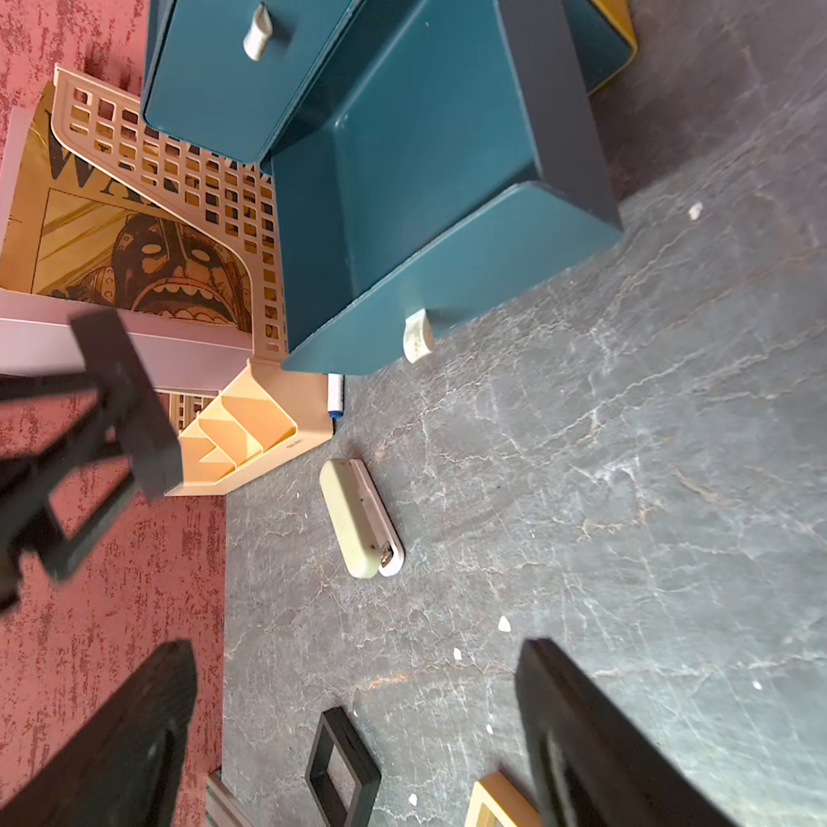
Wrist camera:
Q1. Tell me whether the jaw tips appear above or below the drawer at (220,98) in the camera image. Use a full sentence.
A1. The jaw tips appear below the drawer at (220,98) in the camera image.

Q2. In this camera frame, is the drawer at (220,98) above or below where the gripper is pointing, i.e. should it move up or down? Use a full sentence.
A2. In this camera frame, the fingers aim at the drawer at (220,98) once they move up.

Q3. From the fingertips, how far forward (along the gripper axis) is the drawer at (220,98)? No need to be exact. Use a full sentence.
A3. Measured along the approach axis, the fingertips are short of the drawer at (220,98) by 258 millimetres.

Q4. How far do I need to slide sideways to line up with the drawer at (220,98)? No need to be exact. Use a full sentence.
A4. Compared with the fingertips, the drawer at (220,98) sits off to the side by 78 millimetres left.

